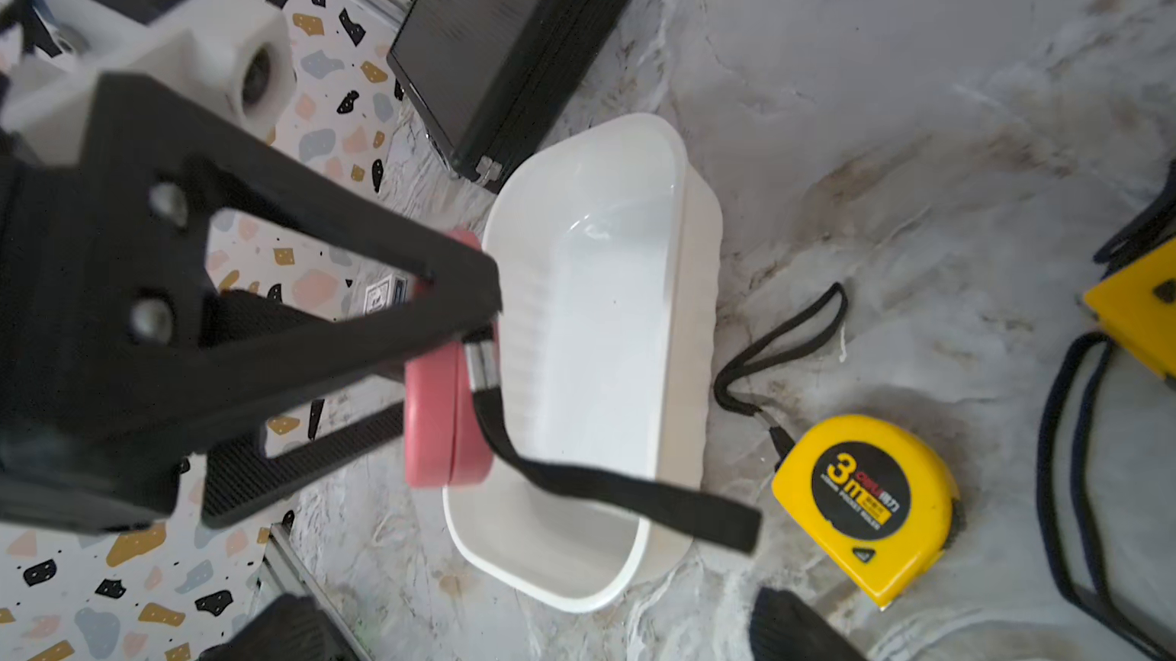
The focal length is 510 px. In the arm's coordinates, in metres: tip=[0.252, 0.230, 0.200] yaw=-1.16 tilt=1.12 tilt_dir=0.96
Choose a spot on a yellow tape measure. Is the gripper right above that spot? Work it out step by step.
Yellow tape measure: pixel (861, 505)
Spot straight below the gripper: (875, 593)
Error right in the image ≈ 0.011 m (as if seen from straight overhead; perspective puts the point's pixel left of the landing spot)
Error up in the image ≈ 0.029 m
Image right, in the arm's axes = (cos(yaw), sin(yaw)) = (cos(-1.16), sin(-1.16)) = (0.399, -0.917)
Image up, in the arm's axes = (-sin(yaw), cos(yaw)) = (0.917, 0.399)
Move = error right * image right + error up * image up = 0.011 * (0.399, -0.917) + 0.029 * (0.917, 0.399) = (0.031, 0.001) m
New position = tip + move = (0.252, 0.230) + (0.031, 0.001) = (0.283, 0.231) m
Distance to move = sqrt(0.031^2 + 0.001^2) = 0.031 m
Lined up (within 0.02 m)? 0.031 >= 0.02, so no
